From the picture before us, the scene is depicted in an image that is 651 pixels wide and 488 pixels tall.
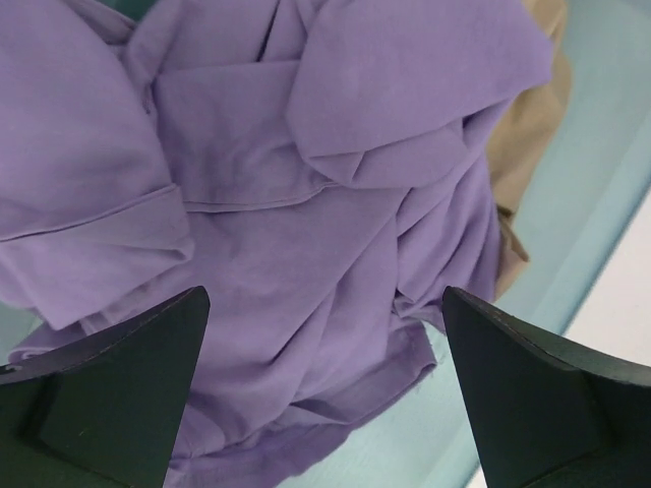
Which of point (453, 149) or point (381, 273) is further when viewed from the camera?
point (381, 273)

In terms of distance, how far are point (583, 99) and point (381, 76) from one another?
170 millimetres

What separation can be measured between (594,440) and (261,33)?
18.5 centimetres

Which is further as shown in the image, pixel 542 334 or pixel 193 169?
pixel 193 169

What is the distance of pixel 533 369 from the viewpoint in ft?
0.277

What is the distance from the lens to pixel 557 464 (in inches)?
3.00

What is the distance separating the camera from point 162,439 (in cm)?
11.1

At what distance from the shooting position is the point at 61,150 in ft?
0.465

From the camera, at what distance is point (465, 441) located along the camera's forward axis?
26.5cm

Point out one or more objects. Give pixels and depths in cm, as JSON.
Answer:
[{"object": "crumpled lavender-purple t-shirt", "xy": [305, 203], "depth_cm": 19.2}, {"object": "beige t-shirt", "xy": [529, 122], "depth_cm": 22.0}]

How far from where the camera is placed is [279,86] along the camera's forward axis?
0.176m

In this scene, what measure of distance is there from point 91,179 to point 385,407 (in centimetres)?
19.5

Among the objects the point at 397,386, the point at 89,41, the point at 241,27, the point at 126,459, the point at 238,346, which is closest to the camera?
the point at 126,459

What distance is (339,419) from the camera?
0.777ft

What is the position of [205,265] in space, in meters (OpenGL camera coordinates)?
(-0.062, -0.008, -0.202)

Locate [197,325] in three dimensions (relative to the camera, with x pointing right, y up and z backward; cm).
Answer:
(-4.6, -2.7, -14.0)

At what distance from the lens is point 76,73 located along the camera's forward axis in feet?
0.469
